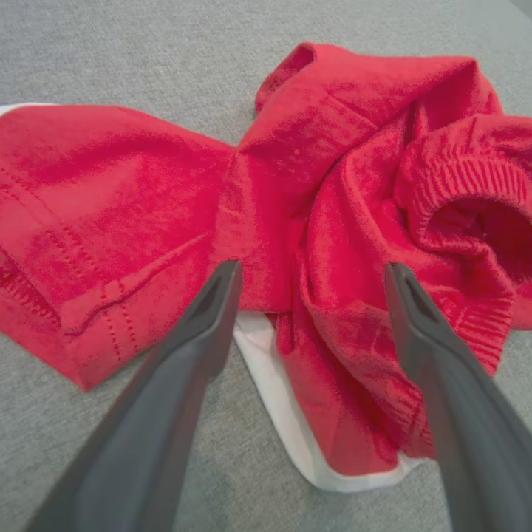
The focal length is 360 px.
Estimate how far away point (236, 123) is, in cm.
18.7
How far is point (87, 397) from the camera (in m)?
0.116
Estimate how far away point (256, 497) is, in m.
0.123
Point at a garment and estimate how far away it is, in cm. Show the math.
Location: (69, 211)
Endpoints: (251, 127), (325, 488)
Size in pixels = √((325 − 251)² + (488 − 127)²) = 369 px
Physical size ≈ 13.4 cm
Depth = focal length × physical size ÷ size in pixels = 360 × 13.4 ÷ 369 = 13.1 cm
